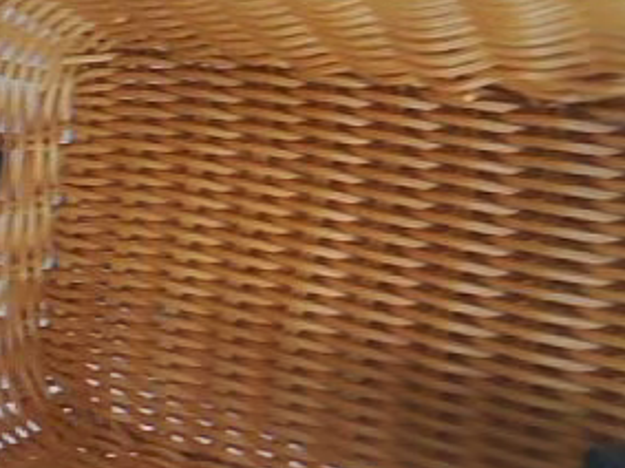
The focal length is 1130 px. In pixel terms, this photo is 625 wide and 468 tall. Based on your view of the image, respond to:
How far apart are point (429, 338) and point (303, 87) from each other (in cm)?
8.0

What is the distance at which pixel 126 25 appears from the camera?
1.120ft

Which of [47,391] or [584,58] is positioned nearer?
[584,58]

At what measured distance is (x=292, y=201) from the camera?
1.075ft

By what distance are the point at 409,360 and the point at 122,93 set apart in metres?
0.130

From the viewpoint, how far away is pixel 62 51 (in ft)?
1.175

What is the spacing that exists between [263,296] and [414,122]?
0.067 m

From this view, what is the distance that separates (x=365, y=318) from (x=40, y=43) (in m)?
0.134

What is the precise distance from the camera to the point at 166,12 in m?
0.318

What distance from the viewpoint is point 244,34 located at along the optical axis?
315 mm

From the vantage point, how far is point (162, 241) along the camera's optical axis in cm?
35.4

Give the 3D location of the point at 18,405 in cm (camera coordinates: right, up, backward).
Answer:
(-9.4, -5.5, -35.7)

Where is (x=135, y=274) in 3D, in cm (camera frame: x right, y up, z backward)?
(-5.6, -1.3, -35.9)

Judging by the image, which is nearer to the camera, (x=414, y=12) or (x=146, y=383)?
(x=414, y=12)

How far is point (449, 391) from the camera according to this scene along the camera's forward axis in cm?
30.1

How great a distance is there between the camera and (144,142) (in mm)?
358

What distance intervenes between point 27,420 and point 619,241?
18.8cm

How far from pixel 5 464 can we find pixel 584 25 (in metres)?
0.203

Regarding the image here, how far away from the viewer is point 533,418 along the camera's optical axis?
29.0 centimetres

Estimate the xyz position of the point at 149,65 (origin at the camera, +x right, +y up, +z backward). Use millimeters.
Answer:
(-52, 54, -357)
